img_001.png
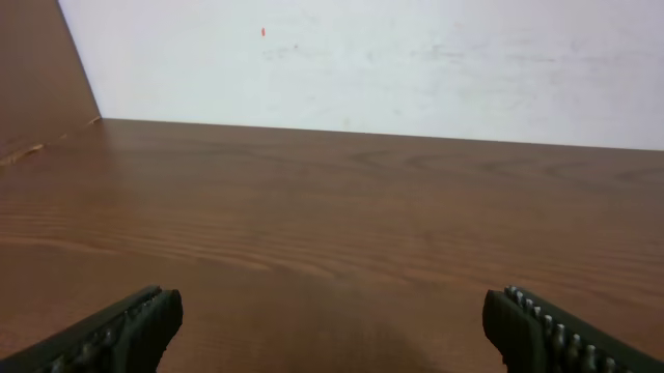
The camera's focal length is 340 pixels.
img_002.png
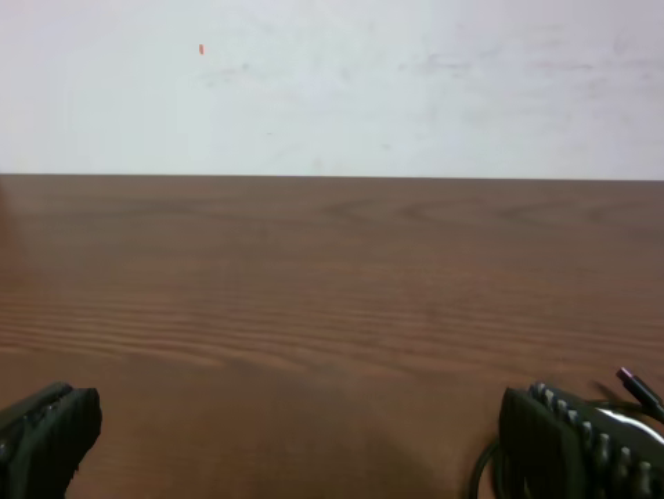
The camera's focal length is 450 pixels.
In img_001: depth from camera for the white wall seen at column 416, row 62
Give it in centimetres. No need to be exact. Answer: ~54 centimeters
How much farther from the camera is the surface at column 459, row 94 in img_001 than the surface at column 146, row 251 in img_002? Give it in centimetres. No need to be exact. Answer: 10 centimeters
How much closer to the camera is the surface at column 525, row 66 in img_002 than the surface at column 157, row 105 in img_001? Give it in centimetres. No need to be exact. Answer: 11 centimeters
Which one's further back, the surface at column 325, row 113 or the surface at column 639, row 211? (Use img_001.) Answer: The surface at column 325, row 113
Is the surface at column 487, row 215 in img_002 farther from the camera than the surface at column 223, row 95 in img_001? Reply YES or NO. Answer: NO
